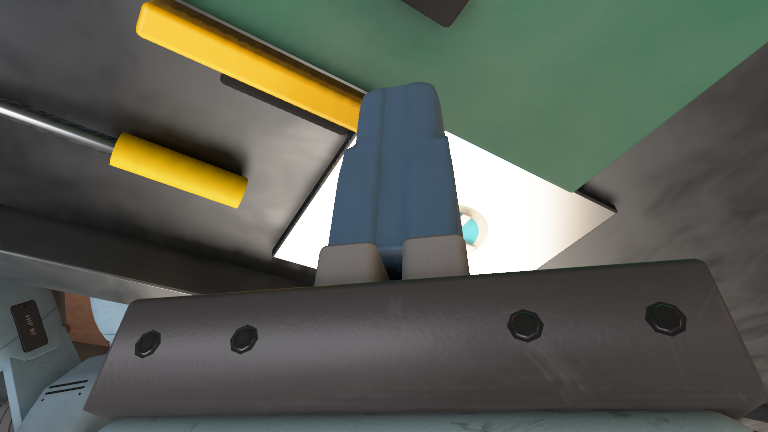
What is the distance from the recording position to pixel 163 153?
0.243 meters

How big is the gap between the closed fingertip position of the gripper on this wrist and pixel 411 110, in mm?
24

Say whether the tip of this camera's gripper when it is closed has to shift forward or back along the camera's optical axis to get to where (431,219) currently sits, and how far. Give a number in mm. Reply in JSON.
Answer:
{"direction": "back", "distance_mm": 45}

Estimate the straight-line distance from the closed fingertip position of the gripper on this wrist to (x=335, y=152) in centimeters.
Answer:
14.2

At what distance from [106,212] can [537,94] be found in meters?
0.278

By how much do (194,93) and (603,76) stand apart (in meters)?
0.193

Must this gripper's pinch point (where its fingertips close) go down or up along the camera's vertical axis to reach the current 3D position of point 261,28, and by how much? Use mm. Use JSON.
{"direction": "up", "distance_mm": 35}

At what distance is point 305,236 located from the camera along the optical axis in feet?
1.017

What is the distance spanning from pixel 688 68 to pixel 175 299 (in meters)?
0.176

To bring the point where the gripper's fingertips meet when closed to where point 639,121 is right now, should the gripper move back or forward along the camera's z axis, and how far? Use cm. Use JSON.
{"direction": "forward", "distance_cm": 4.1}

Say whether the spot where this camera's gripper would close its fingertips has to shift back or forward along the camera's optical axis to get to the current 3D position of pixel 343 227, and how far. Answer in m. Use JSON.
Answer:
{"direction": "back", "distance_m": 0.041}

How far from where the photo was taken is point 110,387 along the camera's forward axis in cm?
7.0

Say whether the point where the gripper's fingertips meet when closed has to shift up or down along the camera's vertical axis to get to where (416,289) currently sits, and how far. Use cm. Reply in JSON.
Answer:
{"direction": "down", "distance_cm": 3.5}

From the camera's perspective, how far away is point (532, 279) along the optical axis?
65mm

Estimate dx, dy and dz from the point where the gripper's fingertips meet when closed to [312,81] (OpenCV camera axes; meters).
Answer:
(-0.031, -0.021, 0.013)

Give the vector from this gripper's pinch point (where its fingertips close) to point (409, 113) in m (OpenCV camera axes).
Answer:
(-0.002, -0.002, -0.024)

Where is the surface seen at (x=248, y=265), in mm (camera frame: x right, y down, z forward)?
(-107, 39, 344)

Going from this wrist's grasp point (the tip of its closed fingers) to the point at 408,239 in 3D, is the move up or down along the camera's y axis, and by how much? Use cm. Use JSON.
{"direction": "down", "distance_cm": 2.8}

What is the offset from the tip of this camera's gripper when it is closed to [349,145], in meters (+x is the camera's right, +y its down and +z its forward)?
(-0.028, -0.018, 0.123)

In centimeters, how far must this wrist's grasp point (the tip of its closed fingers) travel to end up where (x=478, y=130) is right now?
5.0
